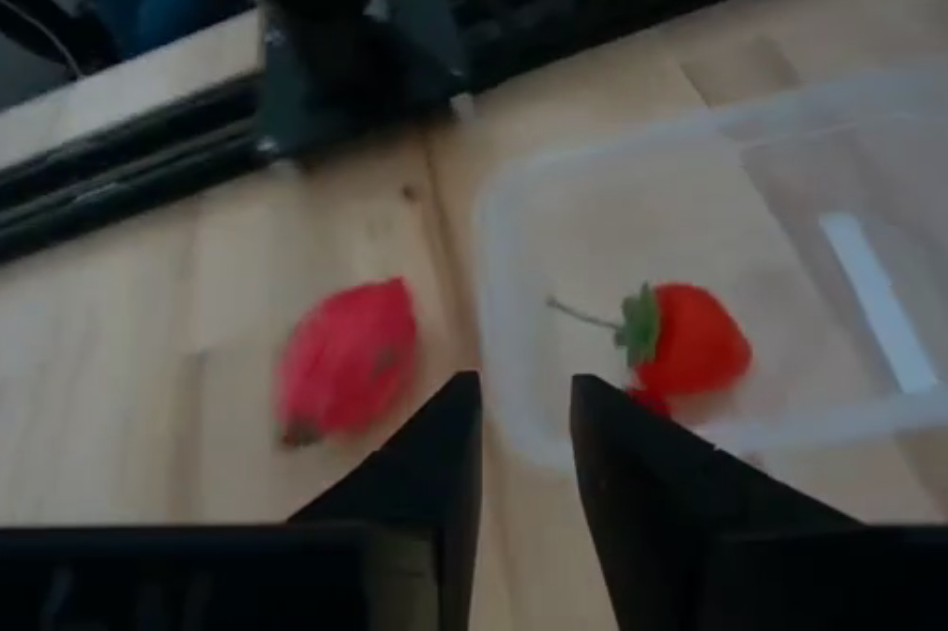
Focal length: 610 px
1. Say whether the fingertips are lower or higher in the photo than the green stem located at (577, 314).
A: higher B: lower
B
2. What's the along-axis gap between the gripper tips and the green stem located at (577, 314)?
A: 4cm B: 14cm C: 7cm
B
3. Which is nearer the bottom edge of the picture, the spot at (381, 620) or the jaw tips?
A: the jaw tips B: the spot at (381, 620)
B
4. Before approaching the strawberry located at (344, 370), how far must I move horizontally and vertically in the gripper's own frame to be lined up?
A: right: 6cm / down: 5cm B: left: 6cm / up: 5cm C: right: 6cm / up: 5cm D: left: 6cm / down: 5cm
D
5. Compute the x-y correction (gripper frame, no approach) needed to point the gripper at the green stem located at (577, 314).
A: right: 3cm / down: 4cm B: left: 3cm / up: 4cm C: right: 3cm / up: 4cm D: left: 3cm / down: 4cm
A
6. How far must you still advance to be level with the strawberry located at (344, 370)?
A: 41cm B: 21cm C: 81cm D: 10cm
D
